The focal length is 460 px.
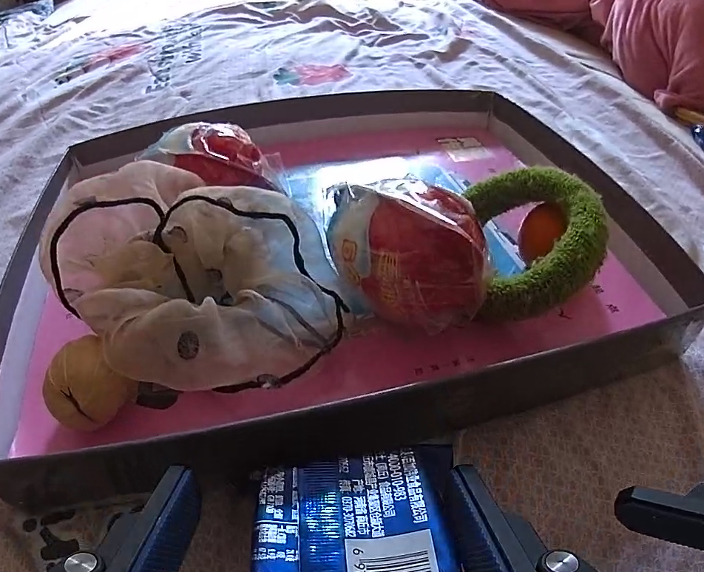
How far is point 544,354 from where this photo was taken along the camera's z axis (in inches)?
5.06

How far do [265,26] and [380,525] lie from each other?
23.02 inches

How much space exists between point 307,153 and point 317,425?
7.92 inches

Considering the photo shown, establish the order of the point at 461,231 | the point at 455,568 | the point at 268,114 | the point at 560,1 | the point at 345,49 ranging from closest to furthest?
the point at 455,568 → the point at 461,231 → the point at 268,114 → the point at 345,49 → the point at 560,1

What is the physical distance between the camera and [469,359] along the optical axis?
16.4 centimetres

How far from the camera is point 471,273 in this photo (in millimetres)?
136

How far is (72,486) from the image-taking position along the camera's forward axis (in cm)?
11.0

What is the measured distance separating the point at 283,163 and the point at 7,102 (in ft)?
1.22

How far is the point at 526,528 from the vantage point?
0.08m

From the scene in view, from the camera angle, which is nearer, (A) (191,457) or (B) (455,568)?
(B) (455,568)

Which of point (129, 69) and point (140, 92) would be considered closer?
point (140, 92)

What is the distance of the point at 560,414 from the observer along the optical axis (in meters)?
0.15

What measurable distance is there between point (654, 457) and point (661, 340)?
0.05 meters

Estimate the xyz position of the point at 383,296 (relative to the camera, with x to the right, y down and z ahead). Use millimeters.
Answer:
(10, 3, 149)

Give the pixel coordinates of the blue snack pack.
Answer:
(353, 549)

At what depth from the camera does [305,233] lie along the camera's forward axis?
0.17 metres

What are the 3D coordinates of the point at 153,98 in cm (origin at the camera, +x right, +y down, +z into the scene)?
(-17.1, -17.2, 35.5)

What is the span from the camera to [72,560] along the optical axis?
0.204 feet

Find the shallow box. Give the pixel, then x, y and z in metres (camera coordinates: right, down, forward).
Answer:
(696, 320), at (0.147, 0.008, 0.153)
